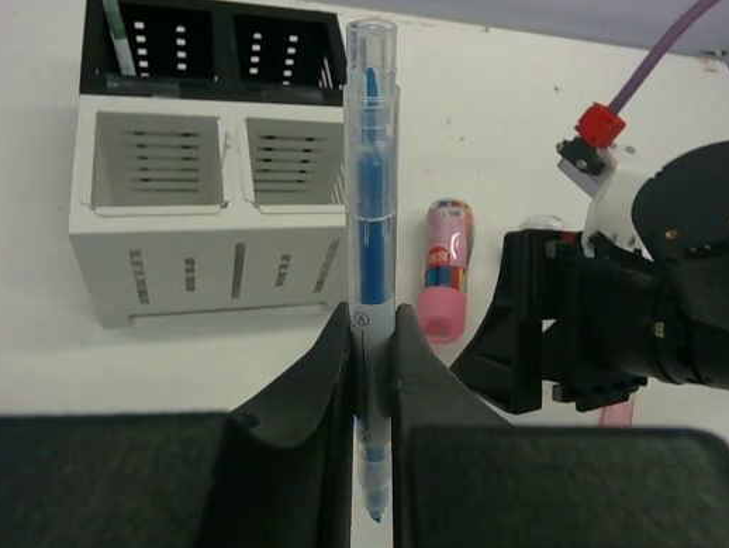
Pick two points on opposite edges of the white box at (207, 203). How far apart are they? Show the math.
True size ≈ 15.2 cm
Edges: (207, 102), (207, 310)
Apparent size = 310 - 102 = 208 px
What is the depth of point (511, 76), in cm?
70.5
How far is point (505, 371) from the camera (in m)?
0.305
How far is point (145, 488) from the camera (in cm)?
3.3
